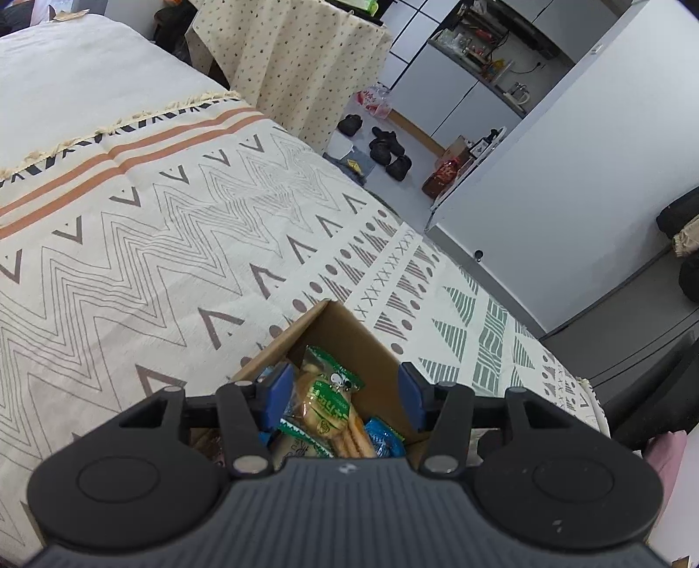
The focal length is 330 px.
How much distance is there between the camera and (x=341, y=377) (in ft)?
0.773

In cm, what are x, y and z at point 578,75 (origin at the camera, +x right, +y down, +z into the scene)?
(93.9, -87.3, 83.8)

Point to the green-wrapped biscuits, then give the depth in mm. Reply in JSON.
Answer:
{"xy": [326, 404], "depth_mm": 214}

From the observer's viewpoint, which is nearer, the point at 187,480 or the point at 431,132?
the point at 187,480

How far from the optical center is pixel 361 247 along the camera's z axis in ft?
1.524

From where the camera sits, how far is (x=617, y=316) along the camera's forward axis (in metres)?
1.126

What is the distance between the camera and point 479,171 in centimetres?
137.9

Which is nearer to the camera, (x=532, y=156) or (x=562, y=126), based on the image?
(x=562, y=126)

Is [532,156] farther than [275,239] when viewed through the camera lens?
Yes

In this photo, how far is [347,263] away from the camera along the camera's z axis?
0.430 m

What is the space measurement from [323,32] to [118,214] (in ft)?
1.816

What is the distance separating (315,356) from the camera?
234 mm

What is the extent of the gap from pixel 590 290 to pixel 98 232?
71.62 inches

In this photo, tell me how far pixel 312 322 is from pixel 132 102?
0.476 metres

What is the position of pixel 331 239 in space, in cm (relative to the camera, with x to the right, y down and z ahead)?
(-2.1, -7.0, 44.4)

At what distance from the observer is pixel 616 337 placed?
1069 millimetres

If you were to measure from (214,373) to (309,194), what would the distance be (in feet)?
1.024

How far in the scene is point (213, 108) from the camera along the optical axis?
0.465m
